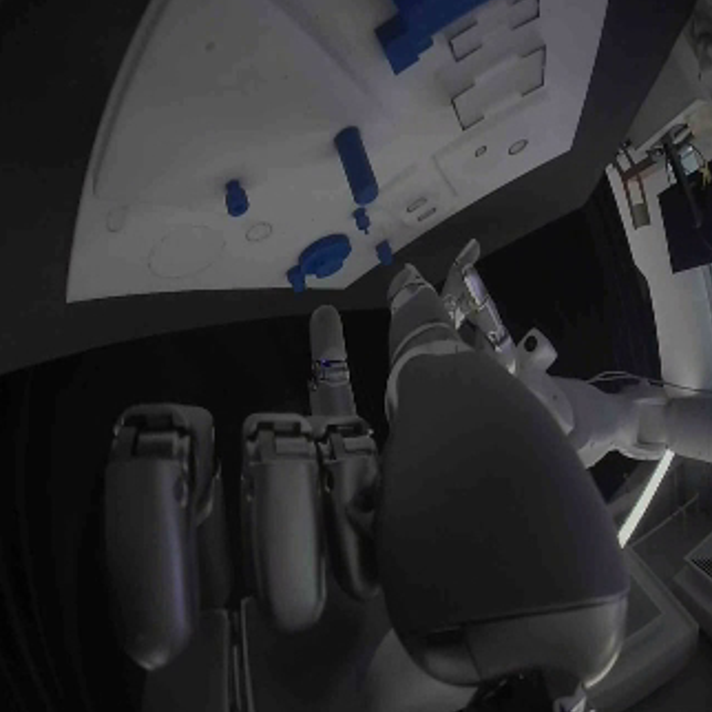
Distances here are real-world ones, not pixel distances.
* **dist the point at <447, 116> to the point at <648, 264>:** 124.7 inches.
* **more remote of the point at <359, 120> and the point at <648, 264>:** The point at <648, 264>.
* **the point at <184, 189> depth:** 5.9 inches.
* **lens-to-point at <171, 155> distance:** 4.9 inches.
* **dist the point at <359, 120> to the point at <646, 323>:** 77.1 inches.
